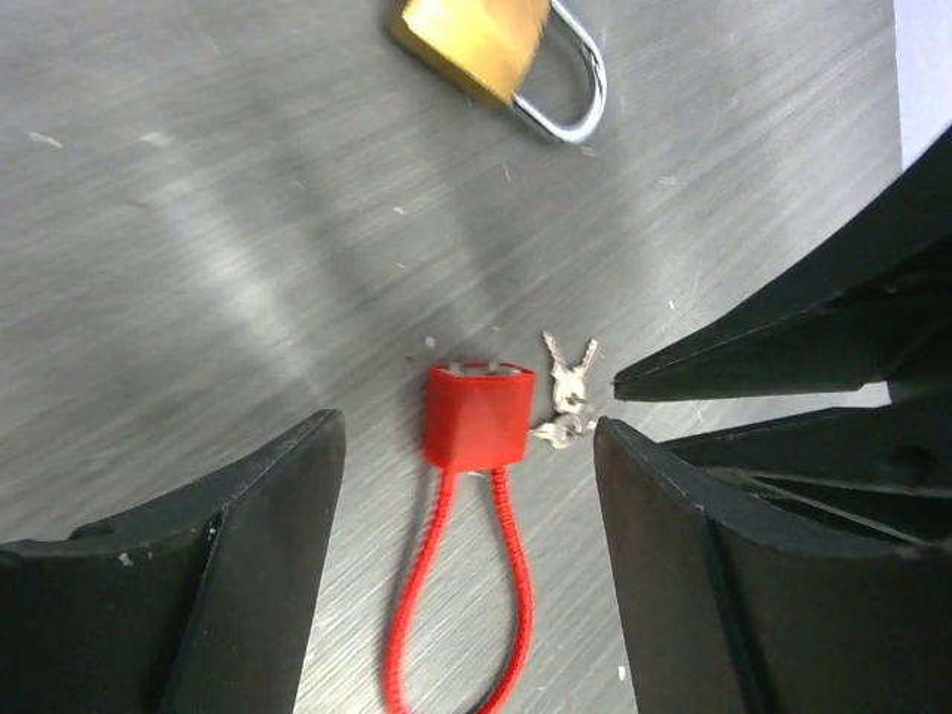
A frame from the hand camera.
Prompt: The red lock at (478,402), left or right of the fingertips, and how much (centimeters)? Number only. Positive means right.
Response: +0.3

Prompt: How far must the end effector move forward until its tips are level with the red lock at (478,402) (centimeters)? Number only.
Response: 2.0

